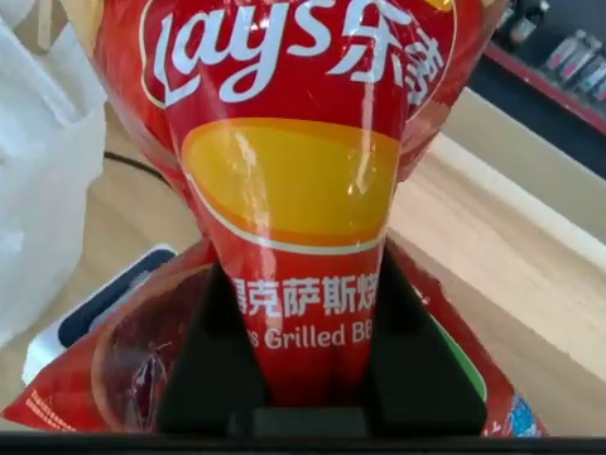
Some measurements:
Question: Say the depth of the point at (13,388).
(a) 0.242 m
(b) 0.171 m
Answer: a

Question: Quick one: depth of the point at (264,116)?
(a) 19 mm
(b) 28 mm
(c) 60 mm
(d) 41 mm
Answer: c

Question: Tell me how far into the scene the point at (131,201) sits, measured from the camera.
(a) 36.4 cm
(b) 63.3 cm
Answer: a

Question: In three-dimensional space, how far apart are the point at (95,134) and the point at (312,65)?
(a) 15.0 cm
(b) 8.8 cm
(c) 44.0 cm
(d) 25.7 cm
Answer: d

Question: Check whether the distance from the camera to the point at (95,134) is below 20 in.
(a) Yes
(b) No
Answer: a

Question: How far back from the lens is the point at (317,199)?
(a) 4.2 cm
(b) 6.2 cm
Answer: b

